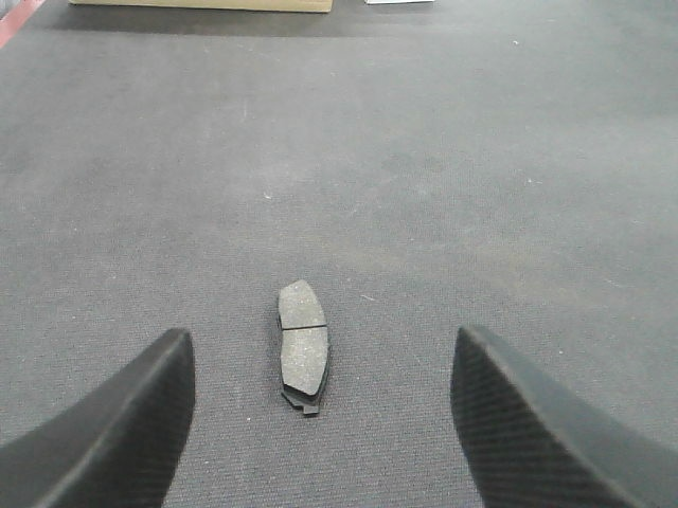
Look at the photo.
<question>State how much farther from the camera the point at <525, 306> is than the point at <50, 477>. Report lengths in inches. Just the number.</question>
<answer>14.0</answer>
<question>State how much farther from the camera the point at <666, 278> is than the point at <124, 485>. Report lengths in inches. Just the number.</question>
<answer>14.6</answer>
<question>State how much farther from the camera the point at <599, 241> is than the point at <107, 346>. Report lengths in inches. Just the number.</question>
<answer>4.3</answer>
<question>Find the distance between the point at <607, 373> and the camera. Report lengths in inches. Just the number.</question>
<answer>14.7</answer>
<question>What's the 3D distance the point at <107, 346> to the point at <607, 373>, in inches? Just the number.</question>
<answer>14.0</answer>
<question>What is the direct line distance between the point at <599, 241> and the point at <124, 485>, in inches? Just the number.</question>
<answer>19.4</answer>
